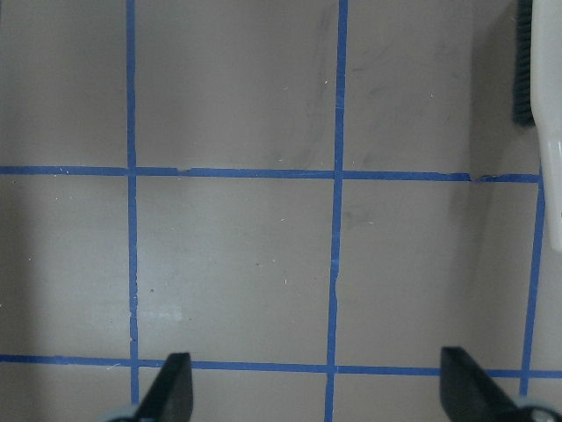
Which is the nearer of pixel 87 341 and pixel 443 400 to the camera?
pixel 443 400

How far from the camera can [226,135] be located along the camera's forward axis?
0.477 meters

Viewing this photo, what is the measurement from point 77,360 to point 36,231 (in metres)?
0.169

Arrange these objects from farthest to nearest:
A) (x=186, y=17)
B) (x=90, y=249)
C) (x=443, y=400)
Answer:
1. (x=90, y=249)
2. (x=186, y=17)
3. (x=443, y=400)

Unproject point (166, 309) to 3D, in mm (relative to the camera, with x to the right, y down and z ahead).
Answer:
(-142, 118, 500)

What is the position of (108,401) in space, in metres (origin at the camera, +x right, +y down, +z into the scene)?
(-0.220, 0.239, 0.515)

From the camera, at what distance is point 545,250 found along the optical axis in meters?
0.480

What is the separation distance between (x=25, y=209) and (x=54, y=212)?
35 mm

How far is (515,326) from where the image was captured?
491 millimetres

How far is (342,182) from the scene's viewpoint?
1.570 feet

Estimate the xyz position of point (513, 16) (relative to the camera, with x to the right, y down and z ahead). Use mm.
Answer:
(259, -220, 453)

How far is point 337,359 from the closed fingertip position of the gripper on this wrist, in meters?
0.366

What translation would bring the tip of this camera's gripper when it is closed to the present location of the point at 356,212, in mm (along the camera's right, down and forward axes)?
(75, -58, 321)

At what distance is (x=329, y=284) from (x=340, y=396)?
0.143 meters

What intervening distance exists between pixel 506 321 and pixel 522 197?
15.0 centimetres

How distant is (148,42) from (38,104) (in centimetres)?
15.1

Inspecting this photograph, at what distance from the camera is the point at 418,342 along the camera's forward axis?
1.629 ft

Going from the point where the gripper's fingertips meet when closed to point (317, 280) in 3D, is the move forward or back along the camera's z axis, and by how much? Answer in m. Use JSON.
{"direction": "forward", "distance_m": 0.331}

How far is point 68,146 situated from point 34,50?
0.380ft

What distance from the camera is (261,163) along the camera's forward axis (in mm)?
479

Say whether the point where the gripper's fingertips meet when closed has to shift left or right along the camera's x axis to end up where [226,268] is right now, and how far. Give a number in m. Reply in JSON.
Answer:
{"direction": "left", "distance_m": 0.079}

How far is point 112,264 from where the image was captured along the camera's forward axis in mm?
497

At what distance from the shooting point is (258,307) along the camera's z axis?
1.631 ft

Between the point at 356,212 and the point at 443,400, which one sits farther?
the point at 356,212

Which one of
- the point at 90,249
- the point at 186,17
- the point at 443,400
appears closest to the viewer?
the point at 443,400

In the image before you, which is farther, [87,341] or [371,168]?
[87,341]

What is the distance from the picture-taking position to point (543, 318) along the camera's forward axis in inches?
19.25
